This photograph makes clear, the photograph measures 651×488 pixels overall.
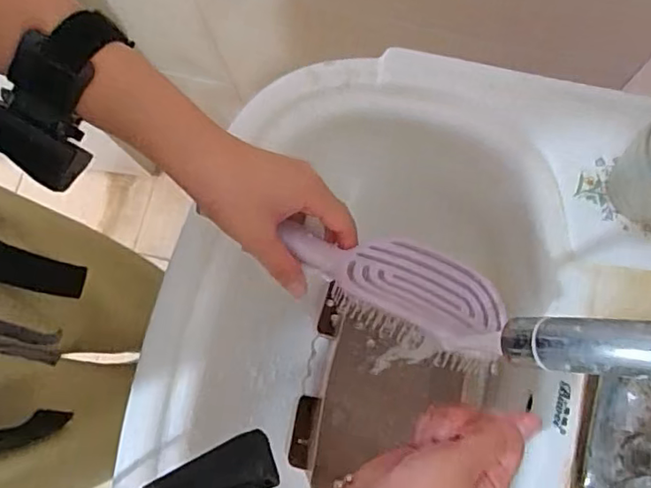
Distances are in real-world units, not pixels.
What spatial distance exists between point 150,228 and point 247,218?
1213 mm

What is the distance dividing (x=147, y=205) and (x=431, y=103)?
1.10 meters

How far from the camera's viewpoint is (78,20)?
1.049ft

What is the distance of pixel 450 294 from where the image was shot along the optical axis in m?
0.37

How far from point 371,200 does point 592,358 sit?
0.35 m

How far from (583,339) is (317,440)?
0.34m

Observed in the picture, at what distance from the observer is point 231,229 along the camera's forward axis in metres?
0.35

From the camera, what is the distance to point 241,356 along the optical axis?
1.772 ft

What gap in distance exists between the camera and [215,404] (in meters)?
0.52

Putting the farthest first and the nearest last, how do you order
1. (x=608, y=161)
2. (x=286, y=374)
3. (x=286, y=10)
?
(x=286, y=10) → (x=286, y=374) → (x=608, y=161)

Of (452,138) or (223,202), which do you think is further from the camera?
(452,138)

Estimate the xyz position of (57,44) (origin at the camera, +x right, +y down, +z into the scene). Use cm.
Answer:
(-14.1, -10.5, 31.1)

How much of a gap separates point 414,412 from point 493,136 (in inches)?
10.16

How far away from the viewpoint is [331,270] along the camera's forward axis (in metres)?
0.39

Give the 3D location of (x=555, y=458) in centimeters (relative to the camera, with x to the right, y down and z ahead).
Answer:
(18.7, 17.5, 45.5)

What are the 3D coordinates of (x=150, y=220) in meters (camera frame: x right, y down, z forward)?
(-0.445, -0.060, 1.490)

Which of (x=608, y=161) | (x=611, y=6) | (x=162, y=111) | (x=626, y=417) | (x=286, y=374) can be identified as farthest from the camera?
(x=611, y=6)

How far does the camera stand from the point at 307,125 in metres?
0.54

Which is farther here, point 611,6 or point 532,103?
point 611,6

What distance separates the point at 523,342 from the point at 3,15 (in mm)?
305

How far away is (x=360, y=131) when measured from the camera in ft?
1.76

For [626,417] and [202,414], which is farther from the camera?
[202,414]

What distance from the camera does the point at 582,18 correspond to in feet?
2.26
